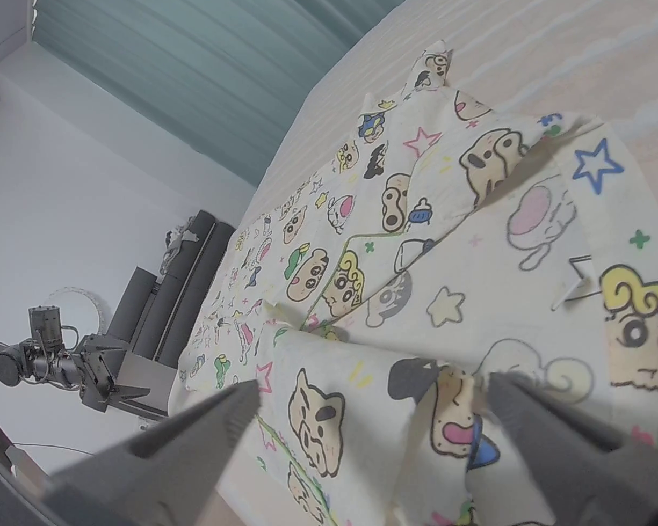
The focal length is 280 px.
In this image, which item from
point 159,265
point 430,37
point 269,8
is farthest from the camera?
point 159,265

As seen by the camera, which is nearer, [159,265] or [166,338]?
[166,338]

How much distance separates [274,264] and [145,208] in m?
2.331

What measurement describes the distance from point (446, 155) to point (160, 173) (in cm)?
251.2

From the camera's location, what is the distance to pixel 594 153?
84 millimetres

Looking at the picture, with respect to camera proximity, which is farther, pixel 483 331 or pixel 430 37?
pixel 430 37

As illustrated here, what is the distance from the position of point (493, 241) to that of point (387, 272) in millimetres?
72

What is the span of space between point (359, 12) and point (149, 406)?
2.917 metres

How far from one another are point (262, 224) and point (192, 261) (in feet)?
5.931

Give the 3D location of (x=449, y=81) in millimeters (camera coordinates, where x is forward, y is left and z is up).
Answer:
(233, -120, 186)

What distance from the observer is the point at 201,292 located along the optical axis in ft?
6.644

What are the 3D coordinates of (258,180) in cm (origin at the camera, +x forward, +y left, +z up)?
(249.4, 66.1, 75.0)

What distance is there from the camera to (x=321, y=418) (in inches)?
4.28

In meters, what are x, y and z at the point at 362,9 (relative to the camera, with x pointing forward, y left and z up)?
(1.067, -0.131, 1.271)

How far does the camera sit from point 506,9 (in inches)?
8.03

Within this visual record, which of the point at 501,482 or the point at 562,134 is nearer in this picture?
the point at 501,482

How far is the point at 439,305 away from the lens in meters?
0.134

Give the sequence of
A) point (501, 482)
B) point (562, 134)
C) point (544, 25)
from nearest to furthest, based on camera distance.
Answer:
point (501, 482), point (562, 134), point (544, 25)

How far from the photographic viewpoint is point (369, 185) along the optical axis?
0.817 ft

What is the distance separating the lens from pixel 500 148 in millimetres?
117

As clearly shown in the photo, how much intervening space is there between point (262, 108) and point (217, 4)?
754 mm

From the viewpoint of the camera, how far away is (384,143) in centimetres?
26.6

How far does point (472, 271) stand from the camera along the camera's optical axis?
126 mm
